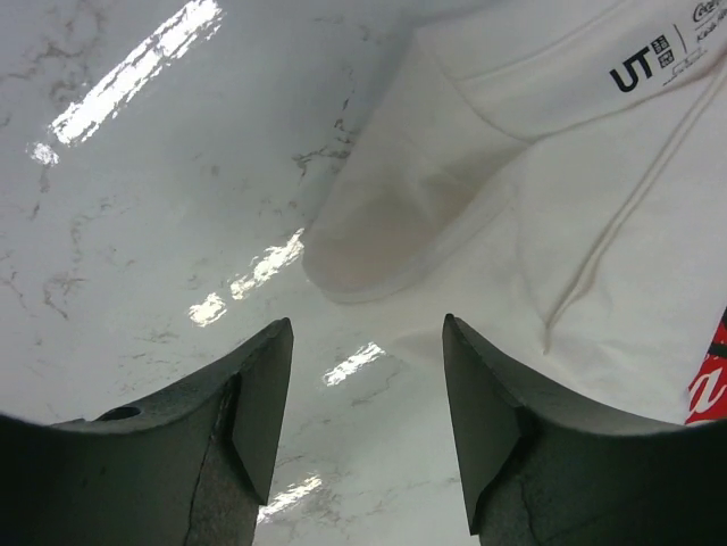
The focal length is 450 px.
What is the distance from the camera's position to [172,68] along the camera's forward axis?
0.452 feet

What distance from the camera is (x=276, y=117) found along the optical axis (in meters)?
0.151

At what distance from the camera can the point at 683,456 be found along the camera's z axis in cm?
4.1

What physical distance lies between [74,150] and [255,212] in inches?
2.39

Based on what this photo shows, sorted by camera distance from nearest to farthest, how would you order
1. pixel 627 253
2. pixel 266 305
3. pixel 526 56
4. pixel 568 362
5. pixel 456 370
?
pixel 456 370 → pixel 526 56 → pixel 266 305 → pixel 627 253 → pixel 568 362

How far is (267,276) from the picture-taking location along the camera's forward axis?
0.591ft

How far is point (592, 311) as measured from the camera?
0.734 ft

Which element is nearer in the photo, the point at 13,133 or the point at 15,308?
the point at 13,133

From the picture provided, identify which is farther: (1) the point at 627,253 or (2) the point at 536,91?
(1) the point at 627,253

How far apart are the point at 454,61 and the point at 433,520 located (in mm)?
274

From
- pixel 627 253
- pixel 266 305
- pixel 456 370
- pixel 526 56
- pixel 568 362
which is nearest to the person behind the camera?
pixel 456 370

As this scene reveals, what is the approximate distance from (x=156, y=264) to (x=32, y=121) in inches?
2.32

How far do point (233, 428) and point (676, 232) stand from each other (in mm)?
217

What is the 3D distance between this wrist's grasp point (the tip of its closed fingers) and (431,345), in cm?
7.1

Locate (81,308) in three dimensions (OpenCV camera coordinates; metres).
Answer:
(-0.112, 0.013, 0.172)

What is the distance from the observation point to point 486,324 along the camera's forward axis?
0.215 metres

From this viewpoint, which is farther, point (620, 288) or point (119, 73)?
point (620, 288)

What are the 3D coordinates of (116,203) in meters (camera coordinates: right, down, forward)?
(-0.089, -0.025, 0.154)

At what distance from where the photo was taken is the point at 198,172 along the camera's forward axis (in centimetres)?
15.5

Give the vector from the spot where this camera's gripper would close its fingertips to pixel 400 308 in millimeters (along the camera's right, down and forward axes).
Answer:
(15, -3, 50)

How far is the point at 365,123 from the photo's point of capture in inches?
6.19

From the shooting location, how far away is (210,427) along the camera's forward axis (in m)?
0.076

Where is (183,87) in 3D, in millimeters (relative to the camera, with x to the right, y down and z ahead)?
(-59, -60, 141)

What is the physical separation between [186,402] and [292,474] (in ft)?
0.607

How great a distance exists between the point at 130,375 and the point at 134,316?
3.2 cm

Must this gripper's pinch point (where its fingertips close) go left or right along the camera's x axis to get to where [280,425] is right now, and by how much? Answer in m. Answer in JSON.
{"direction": "left", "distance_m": 0.025}

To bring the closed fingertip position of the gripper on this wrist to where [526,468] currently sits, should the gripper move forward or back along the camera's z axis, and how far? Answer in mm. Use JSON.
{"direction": "back", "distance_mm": 77}
